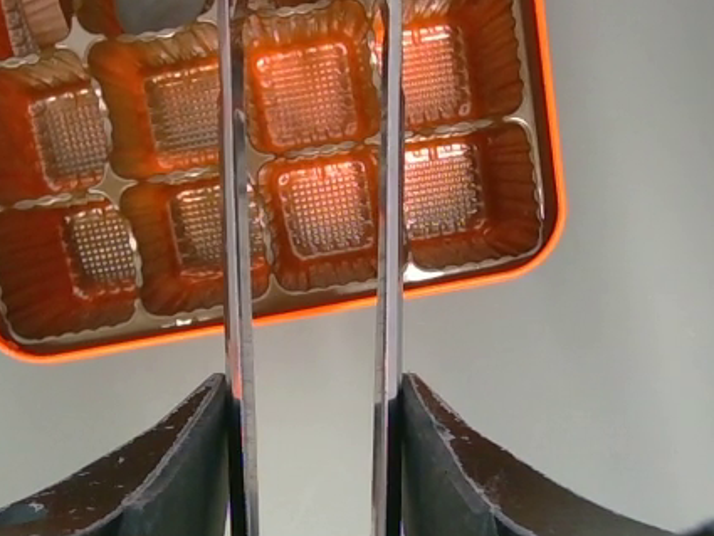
[INFO] camera-to-box at (71, 133) distance: 9.4 inches.
[INFO] depth of the point at (503, 533): 2.6 inches.
[INFO] true distance the point at (91, 259) to the box at (71, 133): 1.8 inches.
[INFO] real distance the point at (338, 341) to the point at (303, 249): 1.6 inches.
[INFO] the point at (303, 249) range from camera: 9.9 inches.
[INFO] viewer distance to the point at (4, 457): 10.1 inches.
[INFO] estimated depth of the point at (353, 88): 9.5 inches.
[INFO] the point at (338, 341) z-depth: 10.3 inches.
